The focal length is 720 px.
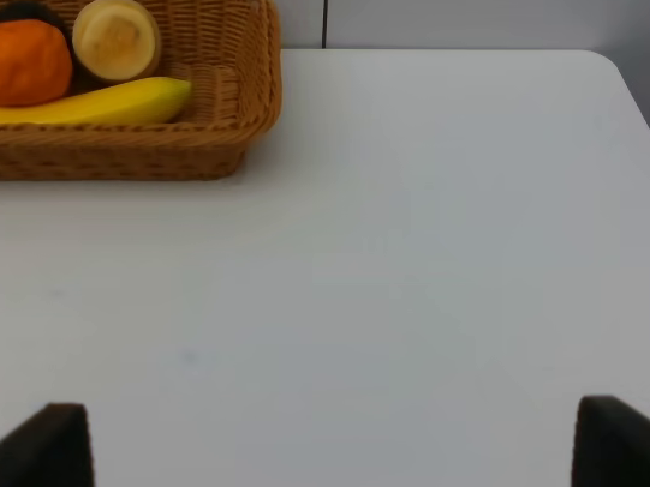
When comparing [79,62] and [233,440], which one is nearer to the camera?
[233,440]

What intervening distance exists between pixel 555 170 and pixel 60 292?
37.2 cm

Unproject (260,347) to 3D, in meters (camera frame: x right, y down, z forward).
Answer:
(-0.040, 0.064, 0.446)

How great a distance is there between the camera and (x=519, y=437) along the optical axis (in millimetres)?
411

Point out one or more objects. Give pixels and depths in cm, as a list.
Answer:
- tan basket (266, 58): 55.0 cm

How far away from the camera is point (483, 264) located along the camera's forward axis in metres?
0.497

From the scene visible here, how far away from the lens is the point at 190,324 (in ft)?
1.495

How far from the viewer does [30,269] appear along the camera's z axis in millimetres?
481

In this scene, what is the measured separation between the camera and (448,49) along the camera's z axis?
668mm

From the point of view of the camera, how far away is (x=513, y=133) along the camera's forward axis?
0.593m

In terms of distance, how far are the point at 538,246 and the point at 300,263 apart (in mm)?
167

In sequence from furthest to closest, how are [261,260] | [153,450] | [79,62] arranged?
[79,62]
[261,260]
[153,450]

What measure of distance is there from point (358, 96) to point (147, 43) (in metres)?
0.179

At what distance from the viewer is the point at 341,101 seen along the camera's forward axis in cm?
61.6

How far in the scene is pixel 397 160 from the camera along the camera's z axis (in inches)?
22.33

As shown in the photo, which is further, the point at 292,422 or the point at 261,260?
the point at 261,260

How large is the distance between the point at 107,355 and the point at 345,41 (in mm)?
362

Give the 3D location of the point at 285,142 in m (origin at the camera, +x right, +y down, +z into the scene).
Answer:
(-0.032, -0.081, 0.578)
